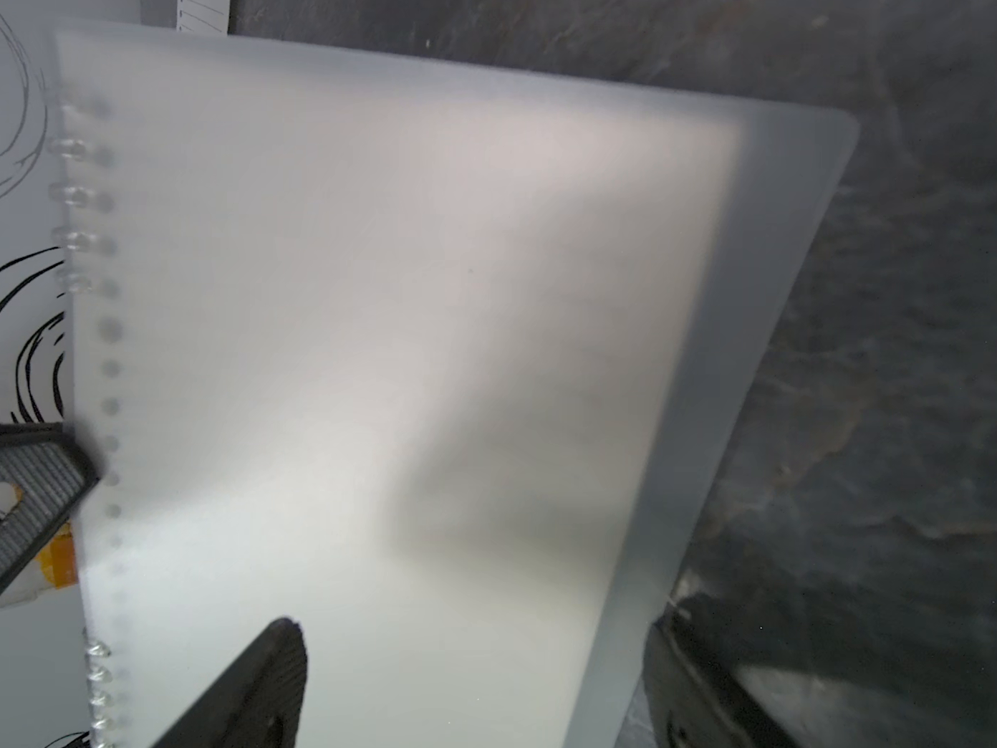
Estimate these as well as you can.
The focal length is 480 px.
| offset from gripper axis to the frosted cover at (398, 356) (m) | 0.017 left, 0.045 up |
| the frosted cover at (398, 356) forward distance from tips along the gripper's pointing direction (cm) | 2.7 |
